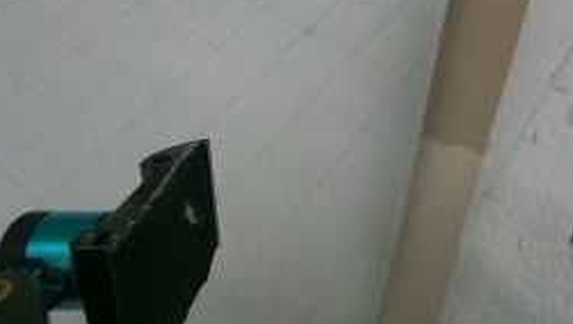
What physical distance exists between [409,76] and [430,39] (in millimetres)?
19

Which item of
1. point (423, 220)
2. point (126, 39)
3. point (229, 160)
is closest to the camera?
point (423, 220)

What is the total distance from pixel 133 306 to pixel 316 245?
0.067 metres

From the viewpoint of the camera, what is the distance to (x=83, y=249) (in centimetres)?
6.4

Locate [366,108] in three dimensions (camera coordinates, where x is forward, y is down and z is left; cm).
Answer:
(15.1, -1.7, -2.5)

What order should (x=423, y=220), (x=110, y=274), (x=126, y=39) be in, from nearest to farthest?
(x=110, y=274), (x=423, y=220), (x=126, y=39)

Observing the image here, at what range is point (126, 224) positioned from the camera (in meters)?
0.069

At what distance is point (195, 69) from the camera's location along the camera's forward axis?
0.547 feet

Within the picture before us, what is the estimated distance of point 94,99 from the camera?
164 millimetres

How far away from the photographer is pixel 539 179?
0.435ft

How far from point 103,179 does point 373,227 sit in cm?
7.7

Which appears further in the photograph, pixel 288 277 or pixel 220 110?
pixel 220 110

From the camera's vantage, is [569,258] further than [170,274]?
Yes

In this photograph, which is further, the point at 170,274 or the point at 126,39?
the point at 126,39

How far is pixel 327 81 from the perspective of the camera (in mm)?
159

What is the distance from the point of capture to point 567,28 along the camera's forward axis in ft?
0.531

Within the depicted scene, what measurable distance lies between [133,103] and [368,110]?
0.073 meters

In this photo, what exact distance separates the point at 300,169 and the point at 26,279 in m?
0.087

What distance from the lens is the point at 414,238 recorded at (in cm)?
11.8

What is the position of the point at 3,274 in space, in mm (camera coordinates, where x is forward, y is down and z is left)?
(65, 14, 34)

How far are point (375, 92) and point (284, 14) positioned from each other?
0.157 ft

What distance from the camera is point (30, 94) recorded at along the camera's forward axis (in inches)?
6.57

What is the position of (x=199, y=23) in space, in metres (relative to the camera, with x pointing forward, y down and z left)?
(0.178, -0.049, 0.030)
